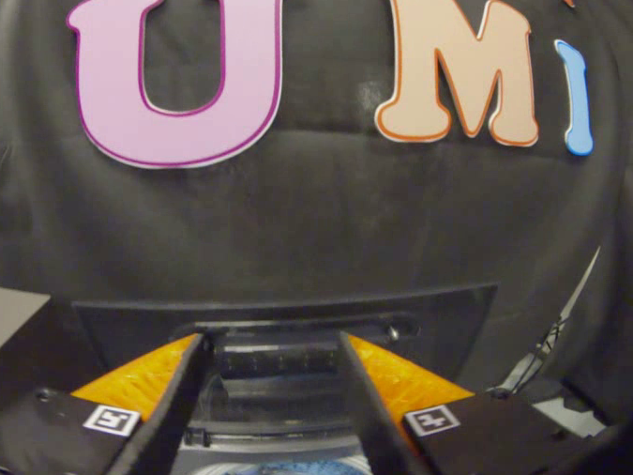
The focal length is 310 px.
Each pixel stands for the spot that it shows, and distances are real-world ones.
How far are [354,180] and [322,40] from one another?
0.626 ft

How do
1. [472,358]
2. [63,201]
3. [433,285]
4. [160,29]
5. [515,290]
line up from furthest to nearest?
1. [472,358]
2. [515,290]
3. [433,285]
4. [63,201]
5. [160,29]

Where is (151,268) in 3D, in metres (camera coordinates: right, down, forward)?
(-0.230, 0.054, 0.386)

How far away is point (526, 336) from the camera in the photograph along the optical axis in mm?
638

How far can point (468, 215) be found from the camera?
0.415m

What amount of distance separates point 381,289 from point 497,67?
1.348 feet

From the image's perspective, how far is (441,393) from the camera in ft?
0.288

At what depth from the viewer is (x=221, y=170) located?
1.093 ft

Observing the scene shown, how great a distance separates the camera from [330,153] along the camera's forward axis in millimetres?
338

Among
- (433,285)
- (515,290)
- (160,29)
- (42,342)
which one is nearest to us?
(42,342)

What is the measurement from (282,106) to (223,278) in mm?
264

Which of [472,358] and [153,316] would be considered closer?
[153,316]

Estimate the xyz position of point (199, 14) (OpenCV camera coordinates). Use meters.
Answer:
(-0.119, -0.278, 0.229)

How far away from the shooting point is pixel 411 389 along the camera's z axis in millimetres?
94

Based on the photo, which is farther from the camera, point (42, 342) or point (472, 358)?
point (472, 358)

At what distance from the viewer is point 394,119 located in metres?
0.316

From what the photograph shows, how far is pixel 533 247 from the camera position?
19.15 inches

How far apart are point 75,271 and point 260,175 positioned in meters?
0.351

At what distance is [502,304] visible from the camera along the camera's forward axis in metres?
0.531

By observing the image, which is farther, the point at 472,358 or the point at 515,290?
the point at 472,358

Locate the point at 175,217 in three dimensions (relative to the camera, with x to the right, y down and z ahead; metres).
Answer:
(-0.176, -0.028, 0.356)

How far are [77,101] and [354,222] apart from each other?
40.6 centimetres

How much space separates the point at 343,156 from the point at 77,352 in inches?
14.11
